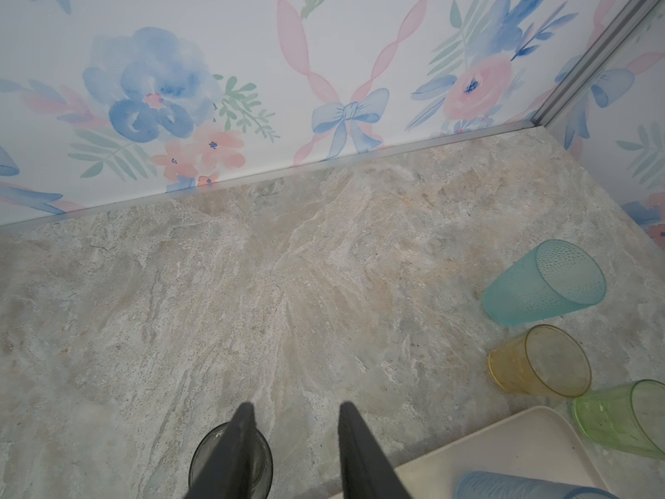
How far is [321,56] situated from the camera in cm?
40.4

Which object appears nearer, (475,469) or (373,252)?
(475,469)

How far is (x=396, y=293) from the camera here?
0.436m

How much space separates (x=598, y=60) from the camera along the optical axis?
62.1 cm

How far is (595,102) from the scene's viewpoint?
0.660 m

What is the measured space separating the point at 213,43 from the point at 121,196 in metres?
0.278

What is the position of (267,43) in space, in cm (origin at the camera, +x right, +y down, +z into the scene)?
(-8.7, -25.1, 36.0)

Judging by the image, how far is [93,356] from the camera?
318 mm

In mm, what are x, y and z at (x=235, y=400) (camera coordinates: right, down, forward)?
(-119, 173, 328)

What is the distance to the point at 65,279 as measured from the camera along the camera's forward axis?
0.353m

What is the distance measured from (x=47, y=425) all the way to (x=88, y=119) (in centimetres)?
35.1

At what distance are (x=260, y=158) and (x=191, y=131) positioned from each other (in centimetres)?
12.5

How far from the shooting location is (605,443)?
0.373m

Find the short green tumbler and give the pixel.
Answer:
[636,421]

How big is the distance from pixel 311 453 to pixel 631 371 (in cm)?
46.6

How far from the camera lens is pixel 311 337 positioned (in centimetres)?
38.1

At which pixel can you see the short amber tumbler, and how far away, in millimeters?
(540, 367), 354 millimeters

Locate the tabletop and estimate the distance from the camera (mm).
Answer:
[209,281], 390 mm

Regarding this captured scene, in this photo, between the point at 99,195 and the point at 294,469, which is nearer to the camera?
the point at 294,469

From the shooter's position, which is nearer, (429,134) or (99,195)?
(99,195)
